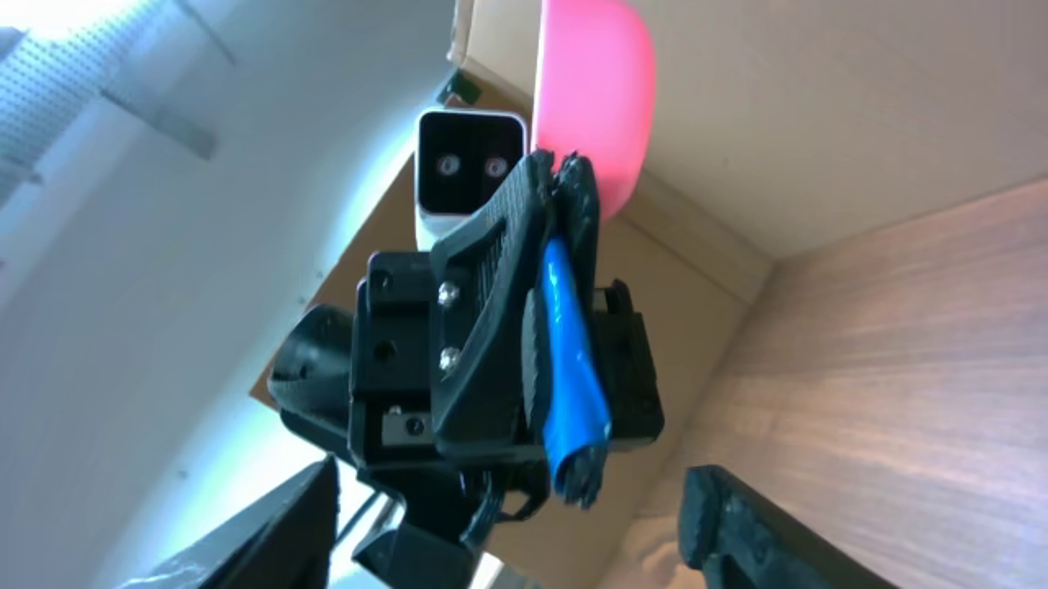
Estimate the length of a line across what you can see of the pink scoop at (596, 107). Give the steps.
Physical size ≈ 3.4 cm
Edge pixels: (534, 103), (652, 112)
Size in pixels = √((652 − 534)² + (112 − 103)²) = 118 px
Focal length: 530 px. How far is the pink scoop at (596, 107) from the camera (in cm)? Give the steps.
Distance from the camera = focal length × physical size / size in pixels = 530 × 3.4 / 118 = 15.3 cm
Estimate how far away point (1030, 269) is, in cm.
55.0
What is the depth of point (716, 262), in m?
1.082
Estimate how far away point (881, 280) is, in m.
0.752
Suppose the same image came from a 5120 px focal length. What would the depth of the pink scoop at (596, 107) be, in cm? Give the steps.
Distance from the camera = focal length × physical size / size in pixels = 5120 × 3.4 / 118 = 147.5 cm
